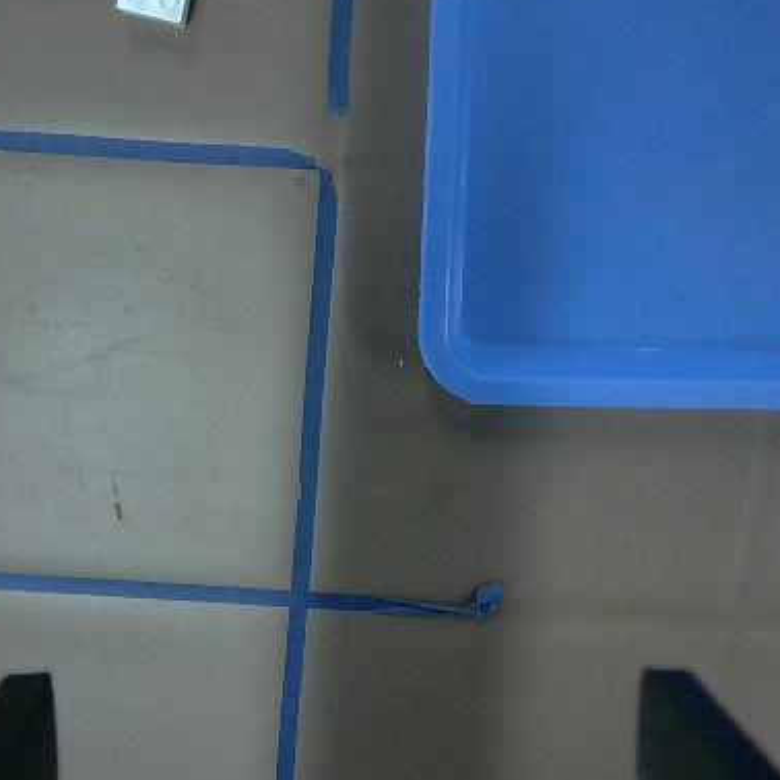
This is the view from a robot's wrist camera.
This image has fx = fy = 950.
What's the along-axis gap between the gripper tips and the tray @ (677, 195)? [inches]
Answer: approx. 13.2 in
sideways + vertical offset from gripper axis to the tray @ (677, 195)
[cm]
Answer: right: 19.0 cm, up: 9.5 cm
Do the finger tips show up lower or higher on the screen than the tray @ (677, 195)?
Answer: lower
